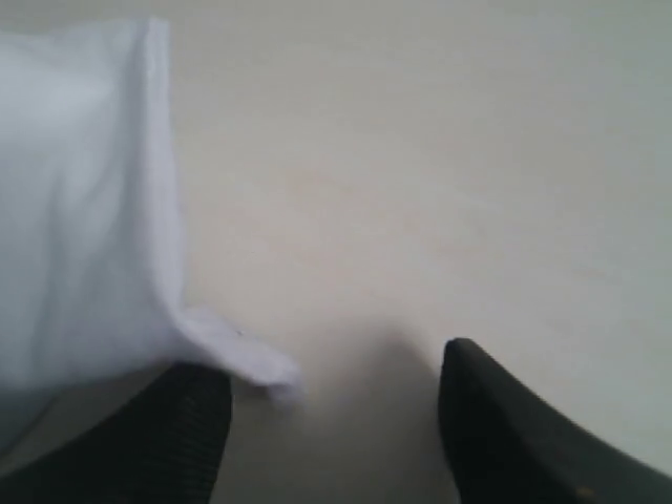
Is it the surface at [403, 65] or the surface at [572, 379] that's farther from the camera?
the surface at [403, 65]
Is it the surface at [420, 180] or the surface at [158, 484] that's farther from the camera?
the surface at [420, 180]
Is it the surface at [553, 59] or the surface at [462, 219] that's farther from the camera?
the surface at [553, 59]
Is the camera more than 7 centimetres away from the surface at [211, 335]?
yes
So how far is the surface at [553, 59] from the surface at [572, 379]? A rough figure will do. Write numbers in words.
twelve centimetres
